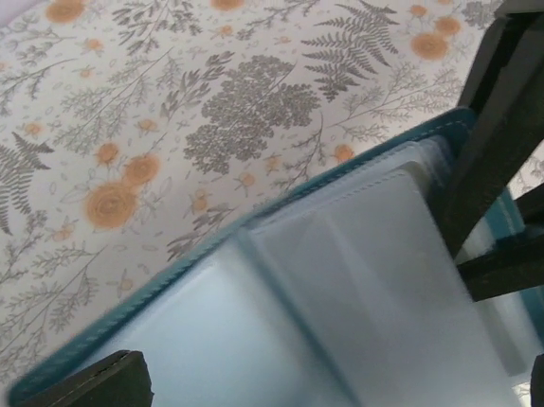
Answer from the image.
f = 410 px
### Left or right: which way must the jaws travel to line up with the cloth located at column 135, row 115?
Left.

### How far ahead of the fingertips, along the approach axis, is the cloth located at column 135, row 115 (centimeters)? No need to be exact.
Around 33 cm.

